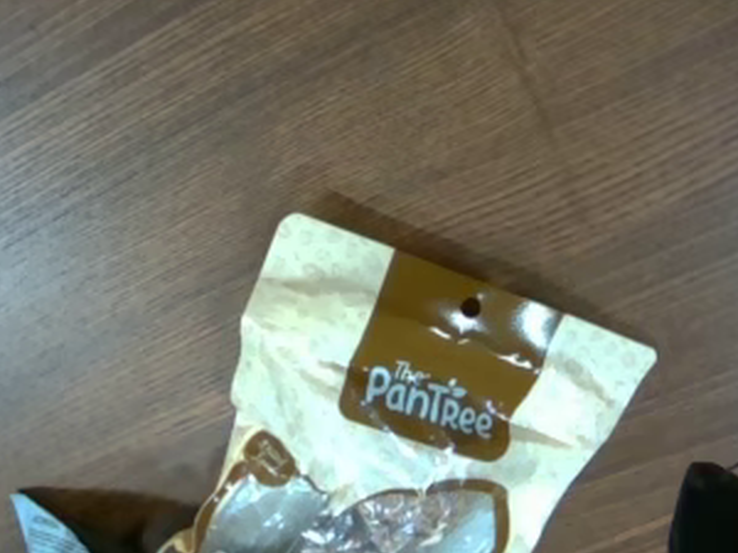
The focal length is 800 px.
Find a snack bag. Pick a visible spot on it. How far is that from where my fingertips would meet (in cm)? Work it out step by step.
Where the fingertips would meet: at (290, 499), depth ≈ 9.5 cm
Snack bag: at (429, 394), depth ≈ 29.4 cm
Ahead = object depth - fingertip depth = 29.4 - 9.5 = 19.9 cm
Right of the fingertips ≈ 5.1 cm
Down from the fingertips ≈ 3.4 cm
Straight-line distance = √(ahead² + right² + down²) = √(19.9² + 5.1² + 3.4²) = 20.8 cm
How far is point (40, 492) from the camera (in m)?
0.35
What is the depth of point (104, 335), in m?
0.33
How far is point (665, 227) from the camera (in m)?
0.30
